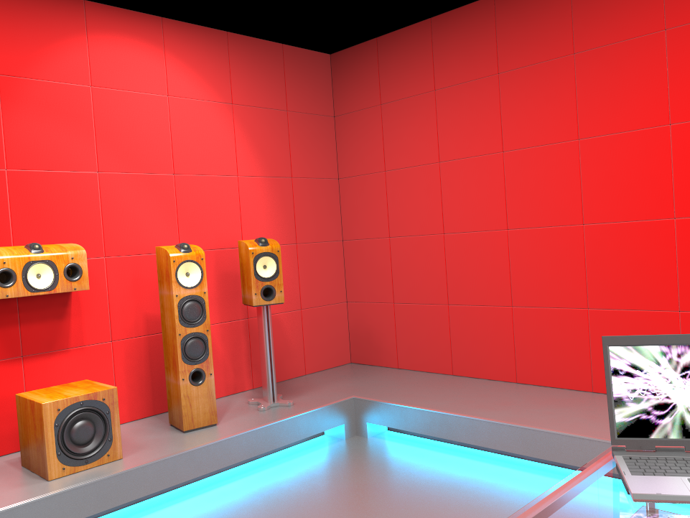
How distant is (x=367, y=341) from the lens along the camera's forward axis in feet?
16.6

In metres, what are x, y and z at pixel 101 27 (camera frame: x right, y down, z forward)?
(-1.44, -1.37, 3.77)

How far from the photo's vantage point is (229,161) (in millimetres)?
4394

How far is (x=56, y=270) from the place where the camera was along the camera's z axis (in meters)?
3.32

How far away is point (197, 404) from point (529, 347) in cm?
208

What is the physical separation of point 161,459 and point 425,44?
3.18m

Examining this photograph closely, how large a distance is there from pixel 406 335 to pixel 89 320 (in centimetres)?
224

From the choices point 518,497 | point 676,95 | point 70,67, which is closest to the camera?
point 518,497

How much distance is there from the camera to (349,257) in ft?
16.8

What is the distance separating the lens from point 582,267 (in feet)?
12.4

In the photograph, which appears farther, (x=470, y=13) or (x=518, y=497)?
(x=470, y=13)

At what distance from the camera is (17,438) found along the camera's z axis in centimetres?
337

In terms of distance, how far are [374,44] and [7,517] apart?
150 inches

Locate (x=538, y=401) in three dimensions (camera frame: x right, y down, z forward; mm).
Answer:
(1118, 823, 3686)

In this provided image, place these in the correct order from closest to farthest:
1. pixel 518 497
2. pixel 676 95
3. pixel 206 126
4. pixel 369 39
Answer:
pixel 518 497 → pixel 676 95 → pixel 206 126 → pixel 369 39

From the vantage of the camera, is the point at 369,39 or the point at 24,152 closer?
the point at 24,152

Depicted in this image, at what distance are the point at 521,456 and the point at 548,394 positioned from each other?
0.50m

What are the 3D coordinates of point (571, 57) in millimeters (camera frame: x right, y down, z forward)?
(1330, -1183, 3747)

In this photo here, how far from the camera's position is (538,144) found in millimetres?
3928

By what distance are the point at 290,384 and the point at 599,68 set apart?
9.36 feet

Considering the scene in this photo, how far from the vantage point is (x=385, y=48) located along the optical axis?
4.72 m

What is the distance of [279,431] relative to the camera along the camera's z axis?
11.9 ft

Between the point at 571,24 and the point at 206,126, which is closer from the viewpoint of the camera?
the point at 571,24
